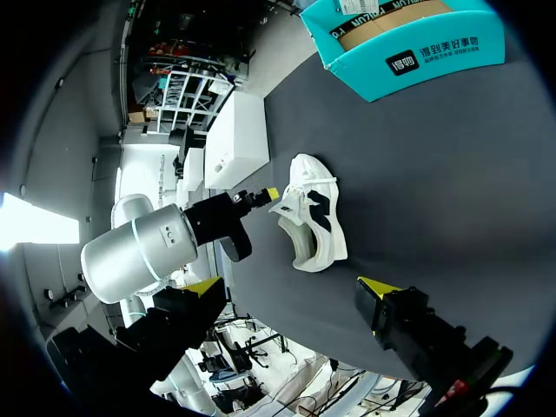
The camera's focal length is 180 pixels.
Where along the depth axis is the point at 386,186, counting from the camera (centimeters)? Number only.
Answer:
32.6
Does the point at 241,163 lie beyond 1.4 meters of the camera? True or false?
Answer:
False.
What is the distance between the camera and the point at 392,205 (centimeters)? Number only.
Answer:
31.9
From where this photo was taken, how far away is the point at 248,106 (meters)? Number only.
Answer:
0.600
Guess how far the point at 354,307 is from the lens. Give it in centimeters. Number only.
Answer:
38.3
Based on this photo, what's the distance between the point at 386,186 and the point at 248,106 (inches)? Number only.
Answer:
22.6
